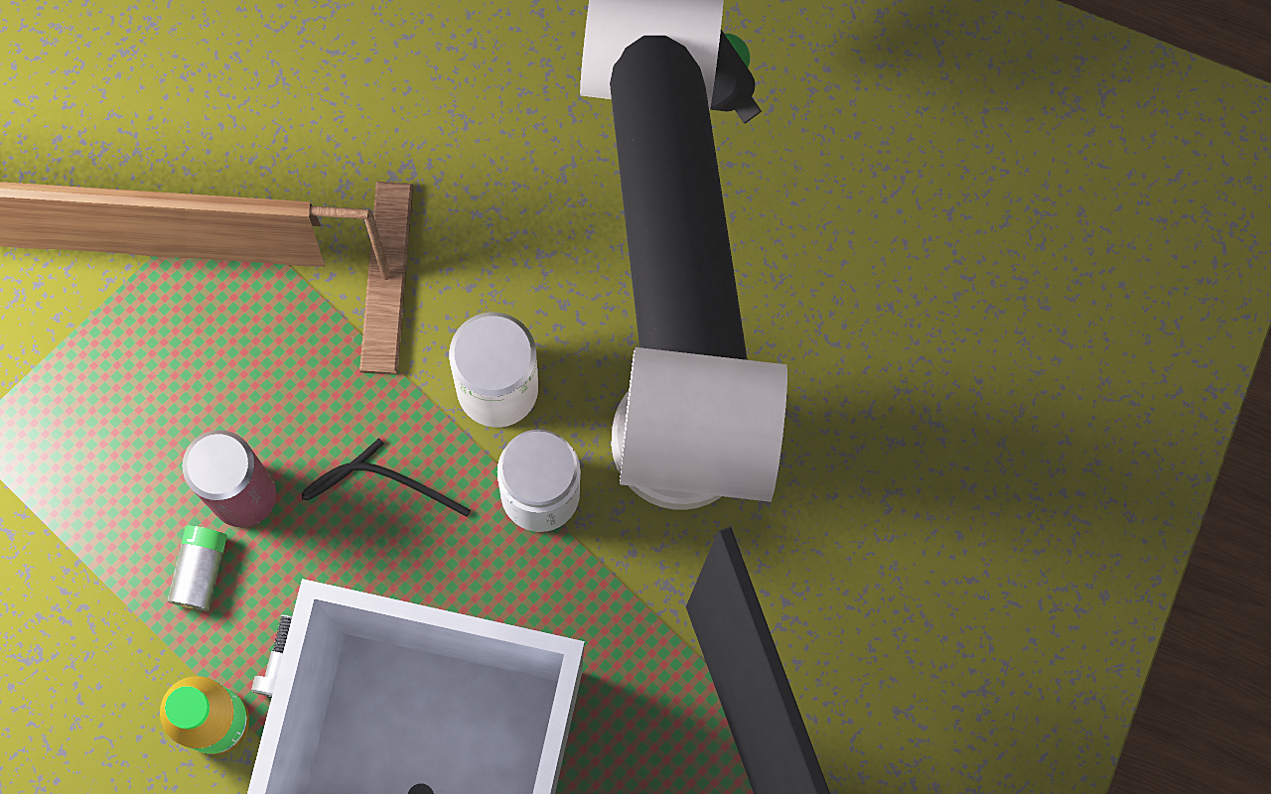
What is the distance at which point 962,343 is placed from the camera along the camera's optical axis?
1793mm

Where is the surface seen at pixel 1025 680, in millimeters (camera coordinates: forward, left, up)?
(1734, -309, -225)

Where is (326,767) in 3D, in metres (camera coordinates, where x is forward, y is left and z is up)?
(1.698, 0.240, -0.288)

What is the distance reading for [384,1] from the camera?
1843mm

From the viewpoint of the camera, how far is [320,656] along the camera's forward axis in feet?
5.264

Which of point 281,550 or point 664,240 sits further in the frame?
point 281,550

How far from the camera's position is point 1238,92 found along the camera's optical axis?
1.848 metres

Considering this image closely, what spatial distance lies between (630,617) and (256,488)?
1.024 feet

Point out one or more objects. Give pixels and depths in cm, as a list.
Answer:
- can [494, 369]: 165.1 cm
- battery [197, 568]: 169.9 cm

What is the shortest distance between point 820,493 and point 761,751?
14.55 inches

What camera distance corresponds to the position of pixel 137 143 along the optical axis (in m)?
1.809

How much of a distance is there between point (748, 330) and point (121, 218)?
1.663 feet

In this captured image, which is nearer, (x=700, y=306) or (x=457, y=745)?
(x=700, y=306)

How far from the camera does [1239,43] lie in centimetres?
272.2

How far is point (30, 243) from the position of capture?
1.705 m

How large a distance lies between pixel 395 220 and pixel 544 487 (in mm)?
291

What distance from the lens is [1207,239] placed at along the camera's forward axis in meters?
1.819

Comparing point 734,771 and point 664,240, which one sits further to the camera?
point 734,771
